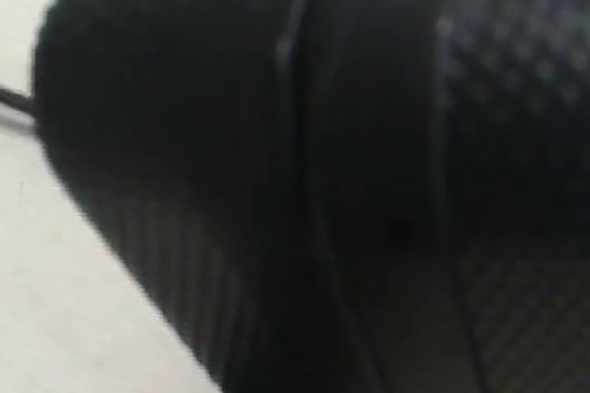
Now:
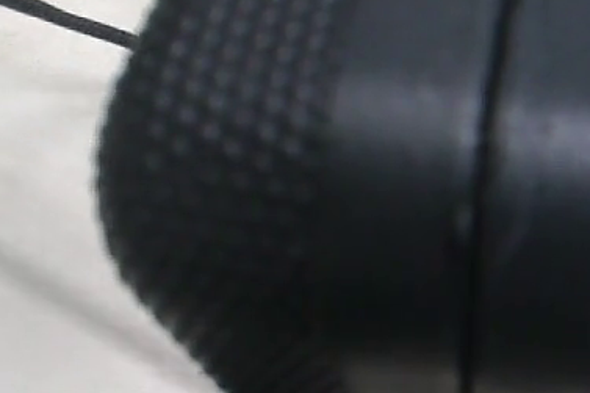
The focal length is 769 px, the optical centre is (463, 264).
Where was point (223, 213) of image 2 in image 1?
moved
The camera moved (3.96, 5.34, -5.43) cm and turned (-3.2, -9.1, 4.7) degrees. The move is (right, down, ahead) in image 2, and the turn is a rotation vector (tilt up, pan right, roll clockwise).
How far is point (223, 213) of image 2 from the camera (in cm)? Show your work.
Match in image 1: it moved, so can't triangulate
Estimated depth: about 5.1 cm
